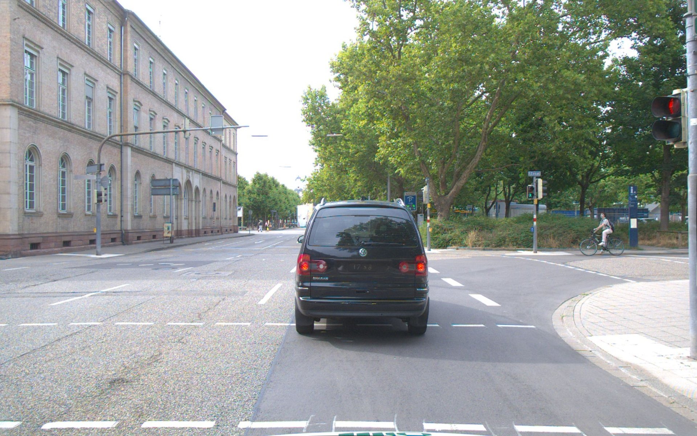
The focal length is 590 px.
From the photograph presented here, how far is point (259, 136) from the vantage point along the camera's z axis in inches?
1938

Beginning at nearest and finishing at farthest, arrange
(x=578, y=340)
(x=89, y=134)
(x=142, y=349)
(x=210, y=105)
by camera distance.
1. (x=142, y=349)
2. (x=578, y=340)
3. (x=89, y=134)
4. (x=210, y=105)

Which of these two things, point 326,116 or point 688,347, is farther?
point 326,116

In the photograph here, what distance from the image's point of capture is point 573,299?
1109 centimetres

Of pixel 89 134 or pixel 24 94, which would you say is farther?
pixel 89 134

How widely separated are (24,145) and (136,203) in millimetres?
14116

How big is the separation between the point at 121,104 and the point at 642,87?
28972mm

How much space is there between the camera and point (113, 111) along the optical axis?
35.1 m

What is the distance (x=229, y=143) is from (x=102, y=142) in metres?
41.6

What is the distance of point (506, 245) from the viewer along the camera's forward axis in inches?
1113

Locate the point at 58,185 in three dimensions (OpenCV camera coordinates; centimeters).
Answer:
(-1393, -129, 2761)

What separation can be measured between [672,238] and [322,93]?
1192 inches

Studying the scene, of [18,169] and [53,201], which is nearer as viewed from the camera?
[18,169]

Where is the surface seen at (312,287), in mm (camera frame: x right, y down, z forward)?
(-491, 811, 6821)

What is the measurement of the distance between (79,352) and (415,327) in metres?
4.02

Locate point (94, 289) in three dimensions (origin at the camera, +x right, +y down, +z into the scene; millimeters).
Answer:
(-5537, 1526, 12502)

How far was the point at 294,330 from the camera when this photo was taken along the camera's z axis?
8029 mm

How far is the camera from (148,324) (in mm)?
8378

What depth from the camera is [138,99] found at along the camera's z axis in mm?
38244

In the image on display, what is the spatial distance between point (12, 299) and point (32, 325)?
348cm

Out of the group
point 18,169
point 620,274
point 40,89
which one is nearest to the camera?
point 620,274

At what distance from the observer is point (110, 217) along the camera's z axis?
33.9 m

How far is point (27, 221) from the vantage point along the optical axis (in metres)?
24.8
